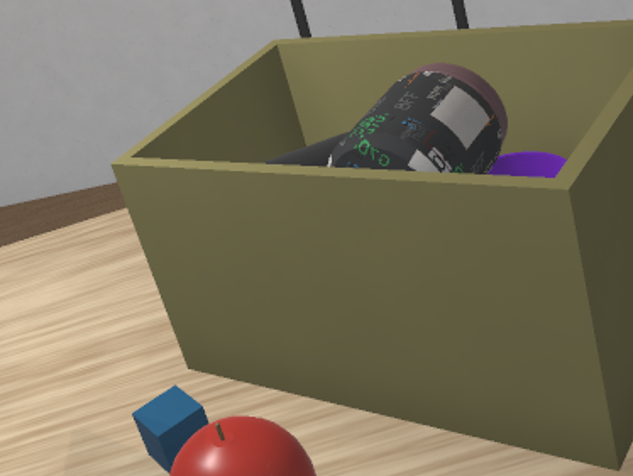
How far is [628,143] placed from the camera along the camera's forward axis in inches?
20.94

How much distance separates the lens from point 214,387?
27.23 inches

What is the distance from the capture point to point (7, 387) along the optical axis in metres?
0.752

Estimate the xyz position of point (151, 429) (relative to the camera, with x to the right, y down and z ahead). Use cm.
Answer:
(-10.2, 11.8, 61.1)

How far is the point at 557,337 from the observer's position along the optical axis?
52.1 cm

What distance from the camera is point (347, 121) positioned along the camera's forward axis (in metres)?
0.764

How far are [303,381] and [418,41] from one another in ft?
0.806

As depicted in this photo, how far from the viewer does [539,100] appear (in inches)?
26.41

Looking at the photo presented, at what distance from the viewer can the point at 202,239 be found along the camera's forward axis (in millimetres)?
627

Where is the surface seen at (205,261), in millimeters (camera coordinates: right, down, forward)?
(-72, 15, 637)

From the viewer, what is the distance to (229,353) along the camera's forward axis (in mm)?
679

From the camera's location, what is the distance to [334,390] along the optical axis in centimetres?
64.0

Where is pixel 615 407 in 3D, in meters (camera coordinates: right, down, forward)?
(0.150, 0.085, 0.539)
